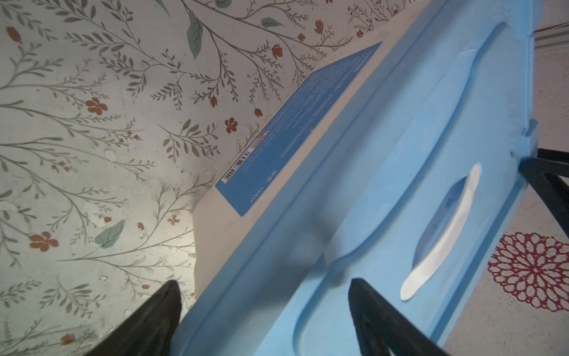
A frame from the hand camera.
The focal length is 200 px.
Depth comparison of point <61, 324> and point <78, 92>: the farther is point <61, 324>.
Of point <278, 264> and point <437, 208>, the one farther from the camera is point <437, 208>.
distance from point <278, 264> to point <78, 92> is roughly 0.221 metres
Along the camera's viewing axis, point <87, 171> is 0.190 metres out.
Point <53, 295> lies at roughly 0.196 metres from the camera.
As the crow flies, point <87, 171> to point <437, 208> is 0.290 metres.
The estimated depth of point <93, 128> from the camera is 0.185 metres.
